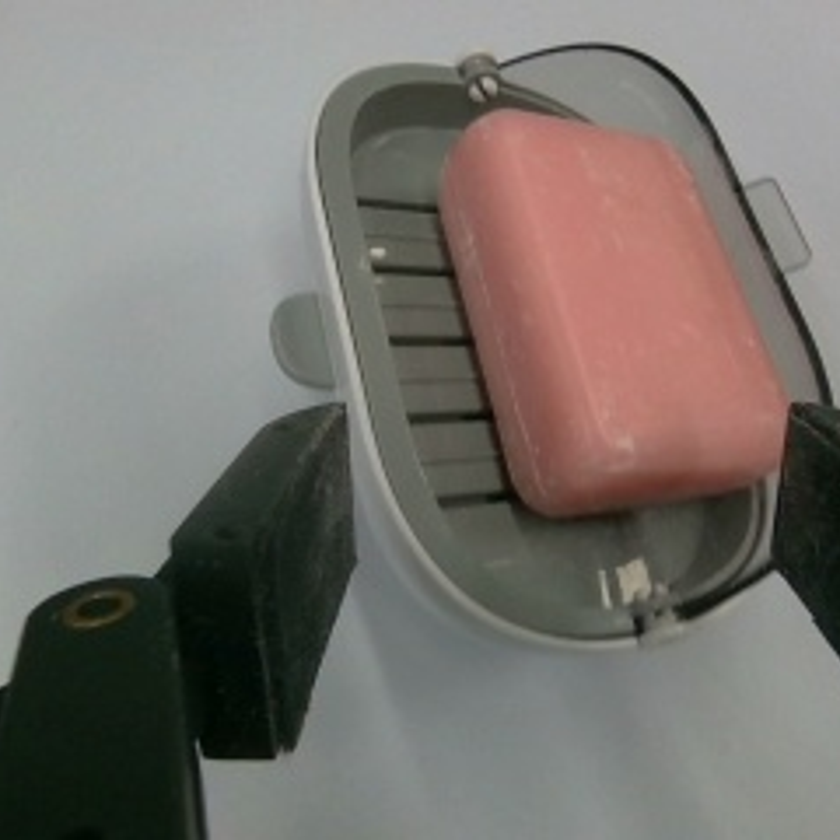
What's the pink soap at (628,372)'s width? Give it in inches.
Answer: 2.0 in
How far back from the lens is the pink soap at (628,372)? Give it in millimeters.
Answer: 127 mm
